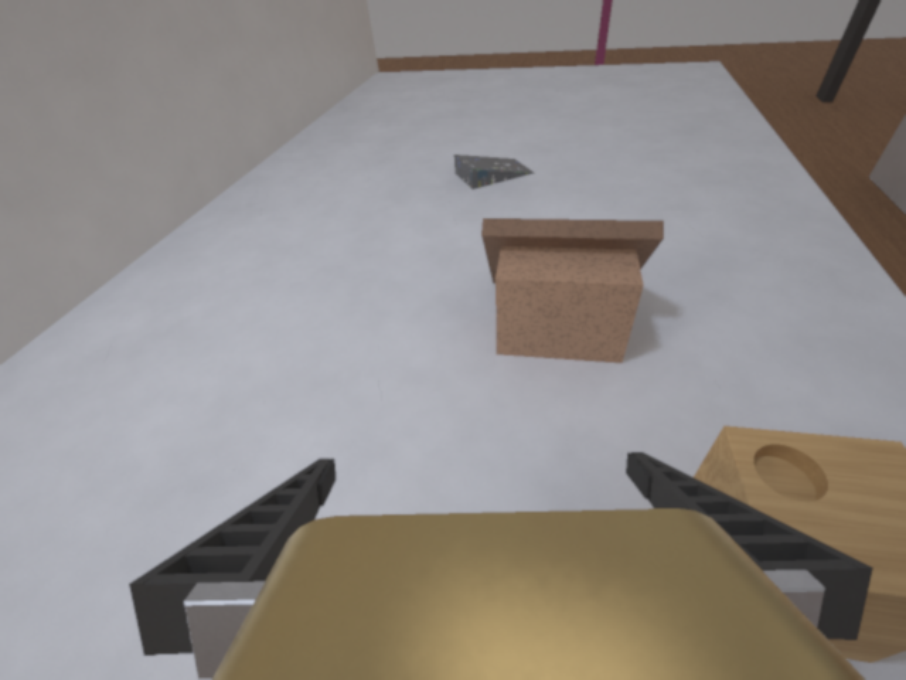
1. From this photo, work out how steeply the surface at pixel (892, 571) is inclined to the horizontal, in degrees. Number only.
0
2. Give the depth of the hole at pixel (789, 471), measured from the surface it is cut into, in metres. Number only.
0.01
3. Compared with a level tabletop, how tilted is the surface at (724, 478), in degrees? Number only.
90
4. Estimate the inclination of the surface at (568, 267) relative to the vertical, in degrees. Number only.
90
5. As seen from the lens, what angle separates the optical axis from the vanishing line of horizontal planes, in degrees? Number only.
44
